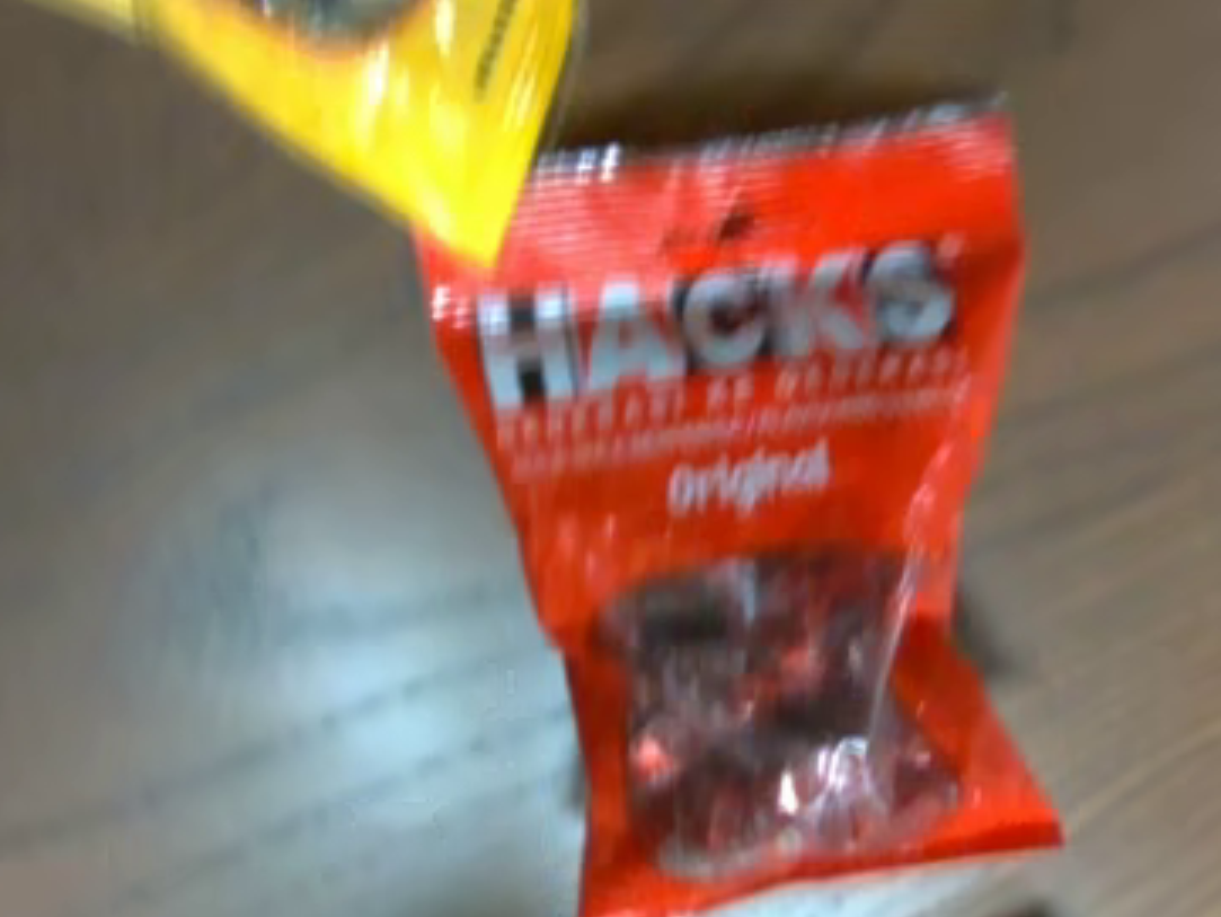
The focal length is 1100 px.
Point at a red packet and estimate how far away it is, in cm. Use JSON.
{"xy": [728, 336], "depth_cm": 20.0}
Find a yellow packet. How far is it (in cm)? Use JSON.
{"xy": [410, 99], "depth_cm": 16.9}
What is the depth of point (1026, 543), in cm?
25.2
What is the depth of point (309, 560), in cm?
22.8
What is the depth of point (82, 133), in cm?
18.9
